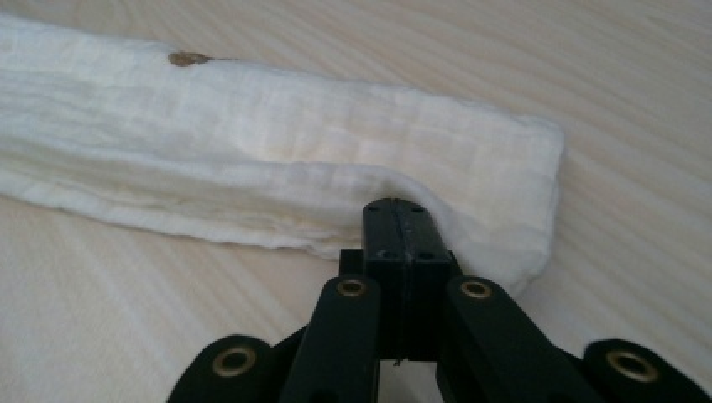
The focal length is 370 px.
the point at (86, 49) range from camera (metres) = 0.148
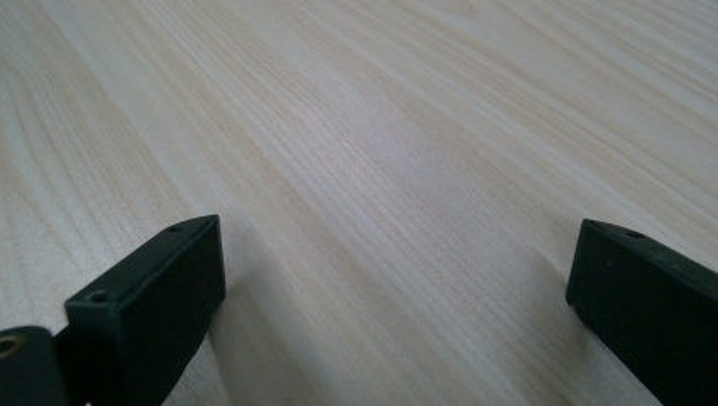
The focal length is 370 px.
the point at (97, 82) range from camera (metres) = 0.133
